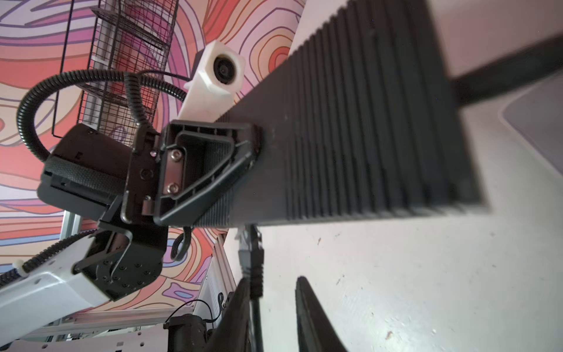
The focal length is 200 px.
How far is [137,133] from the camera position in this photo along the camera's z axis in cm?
14.0

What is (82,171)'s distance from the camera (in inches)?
6.21

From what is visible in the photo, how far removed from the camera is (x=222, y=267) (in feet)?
1.867

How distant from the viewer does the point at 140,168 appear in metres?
0.141

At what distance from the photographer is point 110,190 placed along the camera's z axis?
0.164m

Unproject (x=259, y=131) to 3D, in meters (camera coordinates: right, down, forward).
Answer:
(-0.005, -0.020, 0.093)

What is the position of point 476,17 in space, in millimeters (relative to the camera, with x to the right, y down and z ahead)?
(201, -144, 192)

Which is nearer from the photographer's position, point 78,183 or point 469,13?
point 78,183

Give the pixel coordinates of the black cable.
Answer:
(257,320)

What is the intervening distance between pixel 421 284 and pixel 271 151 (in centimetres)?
19.8

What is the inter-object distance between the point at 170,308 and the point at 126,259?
1.999ft

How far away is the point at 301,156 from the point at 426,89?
38 mm

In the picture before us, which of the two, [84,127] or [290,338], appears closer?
[84,127]

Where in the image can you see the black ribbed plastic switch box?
(350, 122)

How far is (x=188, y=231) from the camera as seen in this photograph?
18.9 centimetres

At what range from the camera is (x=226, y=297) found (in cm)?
49.8

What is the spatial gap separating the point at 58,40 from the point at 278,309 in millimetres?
631

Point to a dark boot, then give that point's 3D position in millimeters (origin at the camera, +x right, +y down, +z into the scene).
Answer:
(253, 267), at (-9, 43, 99)

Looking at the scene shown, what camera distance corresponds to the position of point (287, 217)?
2.91 inches

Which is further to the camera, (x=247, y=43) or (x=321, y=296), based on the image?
(x=247, y=43)
